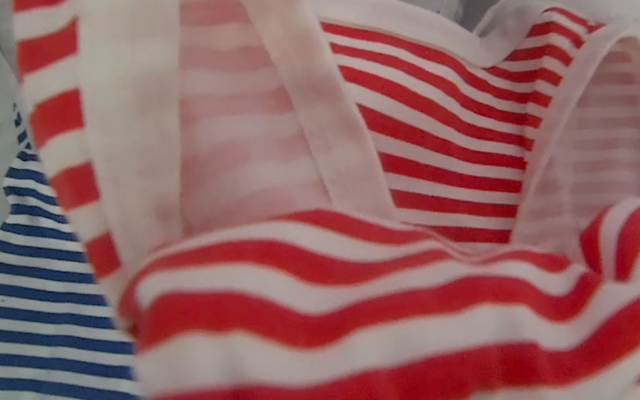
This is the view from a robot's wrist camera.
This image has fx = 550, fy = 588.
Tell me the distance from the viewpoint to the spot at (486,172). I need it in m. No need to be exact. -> The depth is 0.20 m.
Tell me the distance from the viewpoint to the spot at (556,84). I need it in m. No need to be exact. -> The depth is 0.20 m.
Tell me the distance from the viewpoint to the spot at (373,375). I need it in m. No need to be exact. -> The depth is 0.07 m.
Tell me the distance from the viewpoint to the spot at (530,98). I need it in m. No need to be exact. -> The depth is 0.21 m.
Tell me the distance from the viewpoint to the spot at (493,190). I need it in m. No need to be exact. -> The depth is 0.20 m.
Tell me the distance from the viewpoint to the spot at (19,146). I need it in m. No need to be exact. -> The depth is 0.33 m.
